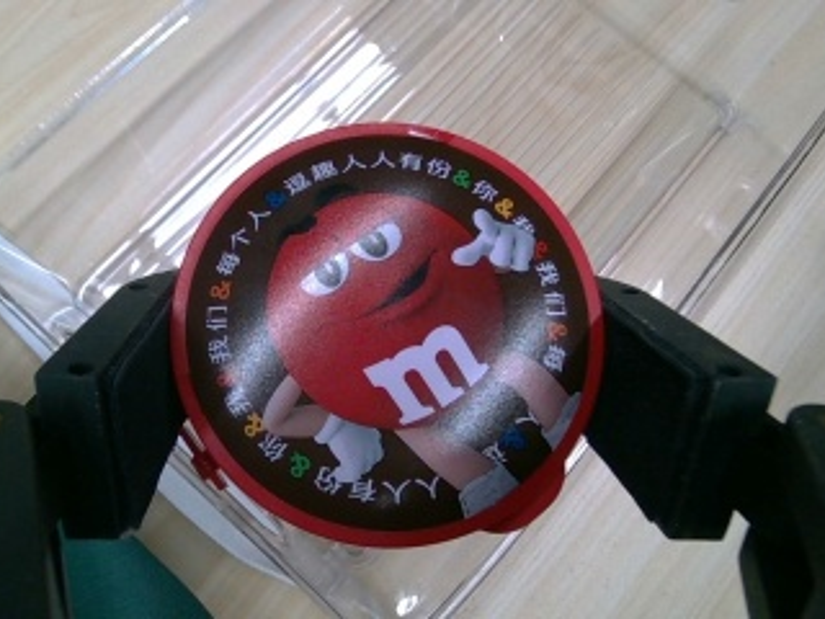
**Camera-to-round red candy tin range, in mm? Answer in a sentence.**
The z-distance from the camera to the round red candy tin is 71 mm.

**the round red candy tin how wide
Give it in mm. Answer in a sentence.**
Measured across, the round red candy tin comes to 57 mm.

